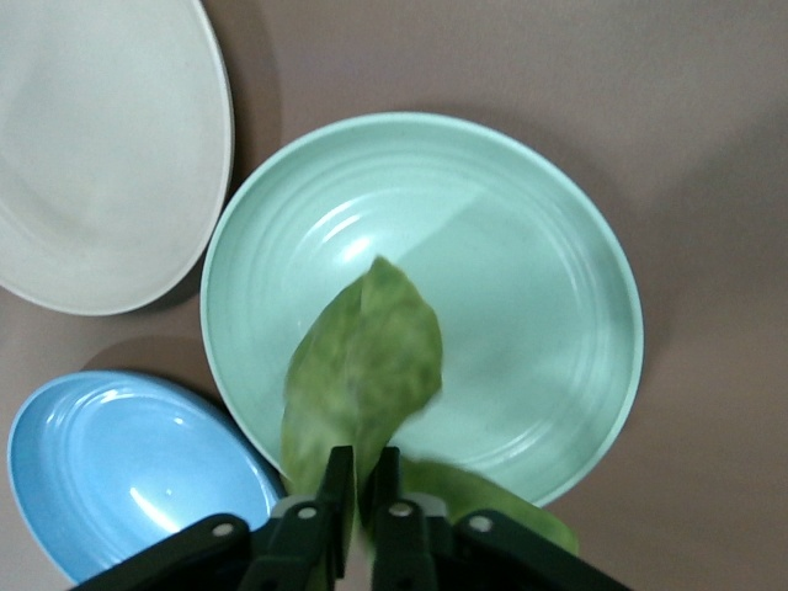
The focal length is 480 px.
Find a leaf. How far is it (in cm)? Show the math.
Location: (365, 366)
Edge pixels: (285, 471), (422, 298)
Size in pixels = sqrt((422 - 285)^2 + (471 - 298)^2) = 221 px
True size: about 7.4 cm
Depth = focal length * true size / size in pixels = 480 * 7.4 / 221 = 16.1 cm
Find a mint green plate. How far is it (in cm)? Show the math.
Location: (515, 259)
Edge pixels: (205, 267), (641, 332)
Size in pixels = sqrt((641 - 205)^2 + (332 - 267)^2) = 441 px
True size: about 18.4 cm
Depth = focal length * true size / size in pixels = 480 * 18.4 / 441 = 20.0 cm
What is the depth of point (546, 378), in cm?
20.6
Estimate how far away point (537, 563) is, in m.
0.095
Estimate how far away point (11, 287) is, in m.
0.258
